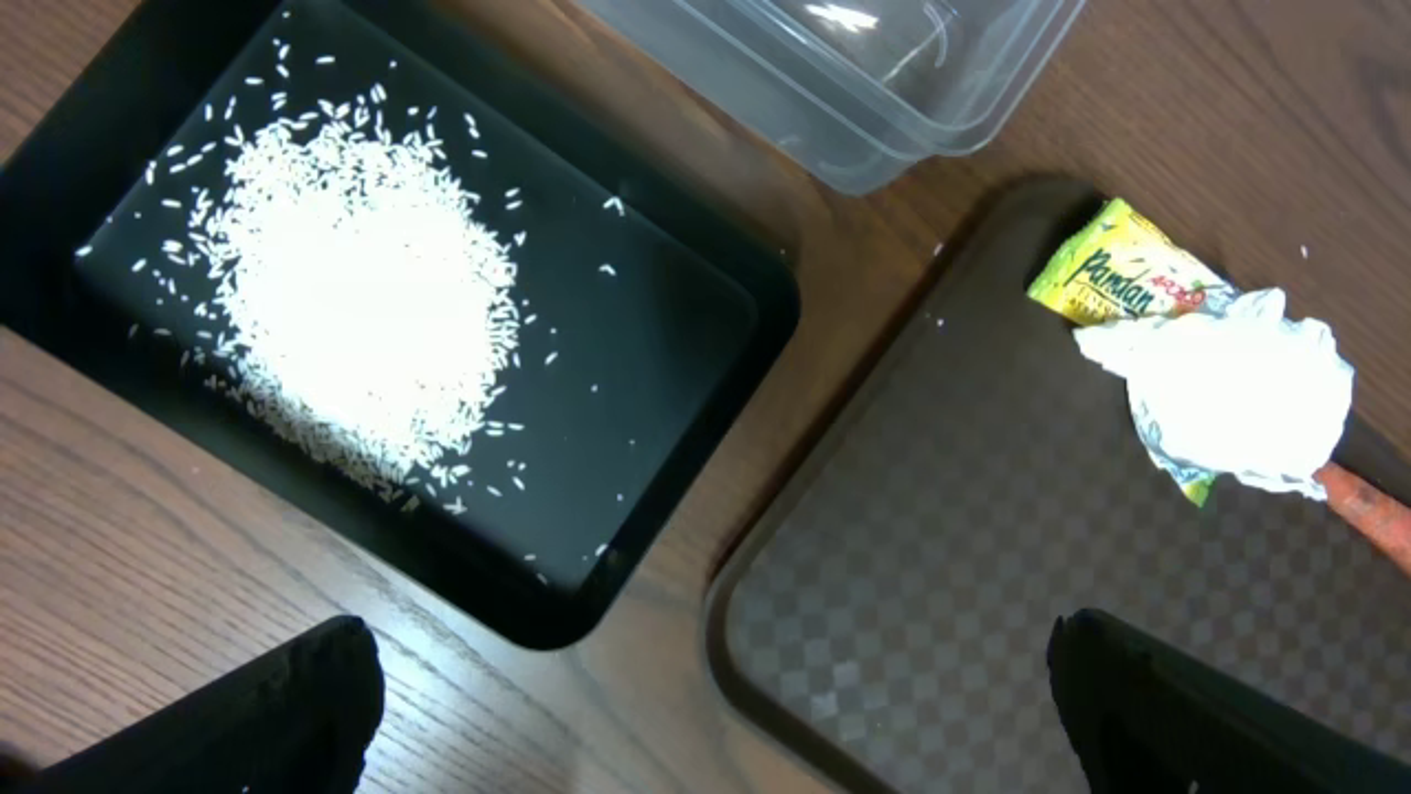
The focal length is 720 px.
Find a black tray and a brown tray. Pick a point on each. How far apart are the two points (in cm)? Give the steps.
Black tray: pixel (669, 331), depth ≈ 32.5 cm
Brown tray: pixel (977, 514), depth ≈ 34.0 cm
Gap across the image ≈ 16.9 cm
Depth gap = 34.0 - 32.5 = 1.5 cm
Total distance = √(gap across the image² + depth gap²) = √(16.9² + 1.5²) = 17.0 cm
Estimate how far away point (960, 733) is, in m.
0.34
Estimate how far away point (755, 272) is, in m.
0.33
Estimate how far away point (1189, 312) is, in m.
0.33
